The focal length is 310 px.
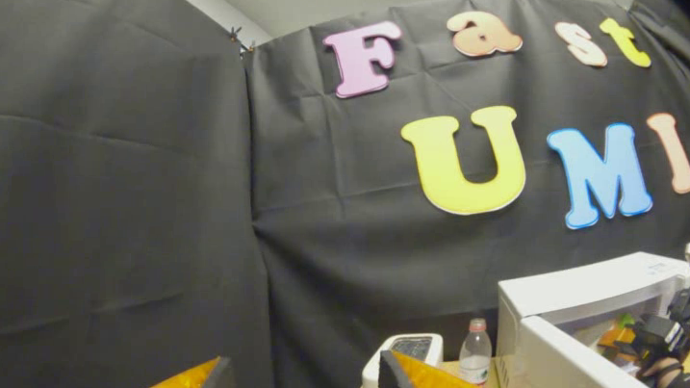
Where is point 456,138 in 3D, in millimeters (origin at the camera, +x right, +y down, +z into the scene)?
(330, -189, 854)

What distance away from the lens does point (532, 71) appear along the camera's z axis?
814mm

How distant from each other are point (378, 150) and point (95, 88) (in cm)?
78.6

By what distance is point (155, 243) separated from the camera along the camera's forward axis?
559 millimetres

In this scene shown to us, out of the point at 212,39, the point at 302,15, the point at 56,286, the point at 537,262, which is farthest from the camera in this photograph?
the point at 302,15

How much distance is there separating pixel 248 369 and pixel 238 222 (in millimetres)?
477

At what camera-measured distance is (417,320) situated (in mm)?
773

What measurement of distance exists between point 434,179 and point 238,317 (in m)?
0.681

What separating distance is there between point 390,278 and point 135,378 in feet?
2.245

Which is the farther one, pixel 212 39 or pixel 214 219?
pixel 212 39

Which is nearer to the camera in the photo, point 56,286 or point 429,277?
point 56,286

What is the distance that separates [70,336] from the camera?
1.014ft

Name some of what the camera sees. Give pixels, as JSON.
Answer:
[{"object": "microwave", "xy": [583, 292]}, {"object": "clear bottle", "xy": [475, 352]}]

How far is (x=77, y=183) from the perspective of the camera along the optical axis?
0.420 meters

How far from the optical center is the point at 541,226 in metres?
0.729

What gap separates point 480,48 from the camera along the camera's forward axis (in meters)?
0.897

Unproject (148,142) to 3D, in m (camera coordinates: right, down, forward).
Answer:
(-0.458, -0.150, 0.616)

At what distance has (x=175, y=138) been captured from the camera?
0.704 metres
